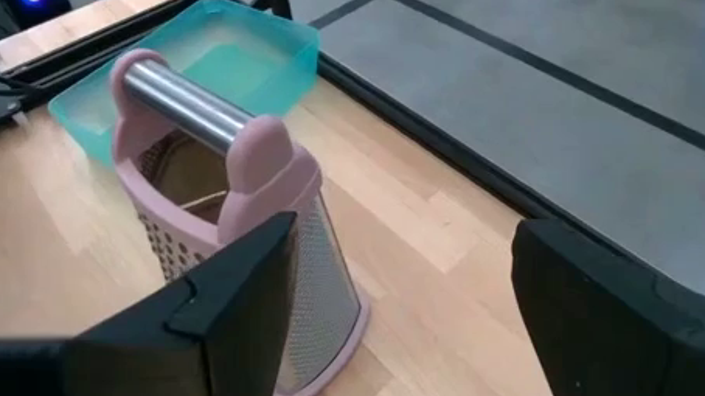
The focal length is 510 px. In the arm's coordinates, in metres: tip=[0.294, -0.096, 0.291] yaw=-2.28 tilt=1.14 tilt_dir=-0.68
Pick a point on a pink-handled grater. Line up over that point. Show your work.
Pink-handled grater: pixel (182, 156)
Going straight down, the gripper lands: below the image
Offset right in the image ≈ -0.138 m
Offset up in the image ≈ 0.166 m
Image right, in the arm's axes = (cos(yaw), sin(yaw)) = (cos(-2.28), sin(-2.28)) = (-0.651, -0.759)
Image up, in the arm's axes = (-sin(yaw), cos(yaw)) = (0.759, -0.651)
Move = offset right × image right + offset up × image up = -0.138 × (-0.651, -0.759) + 0.166 × (0.759, -0.651) = (0.216, -0.003) m
New position = tip + move = (0.294, -0.096) + (0.216, -0.003) = (0.510, -0.099) m
Length of the move = √(0.216² + (-0.003)²) = 0.216 m
Lined up before moving (within 0.02 m)? 0.216 ≥ 0.02, so no
